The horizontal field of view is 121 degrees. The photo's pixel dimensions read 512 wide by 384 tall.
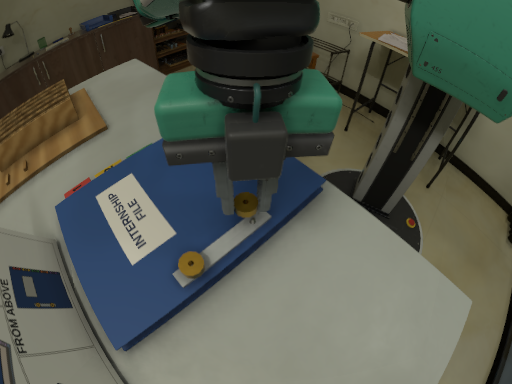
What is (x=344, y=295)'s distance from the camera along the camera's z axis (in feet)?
0.769

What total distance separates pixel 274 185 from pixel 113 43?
2232 millimetres

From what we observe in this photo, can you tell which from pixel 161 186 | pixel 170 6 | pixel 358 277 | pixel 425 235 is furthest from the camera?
pixel 425 235

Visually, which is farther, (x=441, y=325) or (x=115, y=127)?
(x=115, y=127)

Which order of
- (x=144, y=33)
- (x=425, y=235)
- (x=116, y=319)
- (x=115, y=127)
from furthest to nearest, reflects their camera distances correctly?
(x=144, y=33)
(x=425, y=235)
(x=115, y=127)
(x=116, y=319)

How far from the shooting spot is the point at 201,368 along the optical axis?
0.183 meters

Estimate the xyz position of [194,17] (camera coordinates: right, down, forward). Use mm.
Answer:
(-26, -74, 82)

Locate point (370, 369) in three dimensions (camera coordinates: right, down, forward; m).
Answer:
(0.117, 0.181, 0.181)

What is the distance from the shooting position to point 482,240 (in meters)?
1.129

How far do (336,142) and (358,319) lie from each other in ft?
5.059

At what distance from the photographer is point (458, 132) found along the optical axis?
1.408 meters

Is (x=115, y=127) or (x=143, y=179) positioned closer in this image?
(x=143, y=179)

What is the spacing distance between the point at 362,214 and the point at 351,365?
0.622ft

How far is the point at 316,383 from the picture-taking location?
176 millimetres

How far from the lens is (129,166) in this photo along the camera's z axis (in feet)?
1.008

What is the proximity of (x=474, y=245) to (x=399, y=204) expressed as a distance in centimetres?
86.3

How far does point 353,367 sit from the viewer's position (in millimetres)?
185

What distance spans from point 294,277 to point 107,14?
8.714 feet

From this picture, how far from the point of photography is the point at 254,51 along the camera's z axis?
0.303 feet

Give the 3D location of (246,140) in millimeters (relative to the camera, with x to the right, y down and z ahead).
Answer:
(-5, -25, 118)

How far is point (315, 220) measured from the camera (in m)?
0.293

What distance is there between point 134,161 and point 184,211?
4.79 inches
